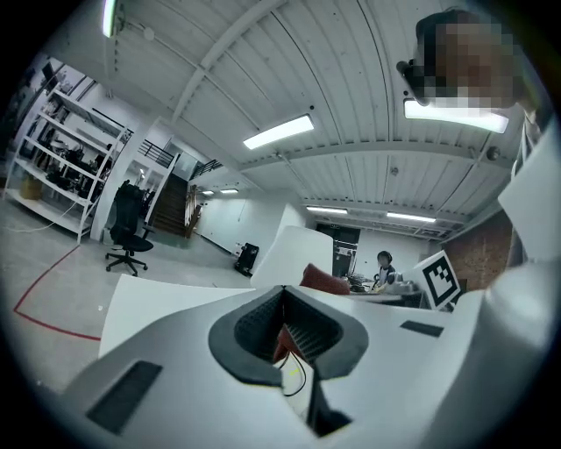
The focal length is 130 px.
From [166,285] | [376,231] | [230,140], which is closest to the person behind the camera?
[166,285]

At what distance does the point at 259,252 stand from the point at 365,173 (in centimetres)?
317.5

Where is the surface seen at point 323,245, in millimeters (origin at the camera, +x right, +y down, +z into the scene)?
(101, 56, 310)

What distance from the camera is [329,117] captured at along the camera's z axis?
1.49 m

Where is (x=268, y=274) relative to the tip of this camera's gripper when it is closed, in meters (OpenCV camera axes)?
(-0.037, 0.063, 0.173)

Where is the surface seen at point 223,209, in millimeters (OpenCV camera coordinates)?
(-2377, -566, 5197)

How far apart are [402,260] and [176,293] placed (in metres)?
5.27

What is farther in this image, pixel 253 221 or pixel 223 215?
pixel 223 215

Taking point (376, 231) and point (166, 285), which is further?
point (376, 231)

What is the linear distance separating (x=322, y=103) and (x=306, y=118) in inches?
17.49

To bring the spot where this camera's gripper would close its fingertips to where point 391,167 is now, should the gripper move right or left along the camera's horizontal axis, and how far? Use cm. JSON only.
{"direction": "right", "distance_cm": 190.1}

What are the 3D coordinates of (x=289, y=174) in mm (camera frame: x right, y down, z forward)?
(205, -1215, 3171)

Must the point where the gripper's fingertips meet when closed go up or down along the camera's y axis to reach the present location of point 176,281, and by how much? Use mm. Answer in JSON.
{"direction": "down", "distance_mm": 887}

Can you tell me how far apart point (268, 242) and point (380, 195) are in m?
3.10

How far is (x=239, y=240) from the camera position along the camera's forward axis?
4170 mm

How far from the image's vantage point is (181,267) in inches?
87.66

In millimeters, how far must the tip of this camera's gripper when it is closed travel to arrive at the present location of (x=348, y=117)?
2123

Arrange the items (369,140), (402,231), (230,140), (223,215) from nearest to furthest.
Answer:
(369,140), (230,140), (402,231), (223,215)

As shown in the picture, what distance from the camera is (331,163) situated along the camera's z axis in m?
2.37

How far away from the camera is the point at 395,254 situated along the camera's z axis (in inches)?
136.23

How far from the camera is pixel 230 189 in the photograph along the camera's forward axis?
15.315ft

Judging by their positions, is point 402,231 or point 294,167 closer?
point 294,167

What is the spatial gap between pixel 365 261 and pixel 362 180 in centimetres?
286.3

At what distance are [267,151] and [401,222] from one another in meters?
4.09

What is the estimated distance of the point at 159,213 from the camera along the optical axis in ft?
11.25

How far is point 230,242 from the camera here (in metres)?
4.36

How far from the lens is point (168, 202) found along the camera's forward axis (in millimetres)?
4207
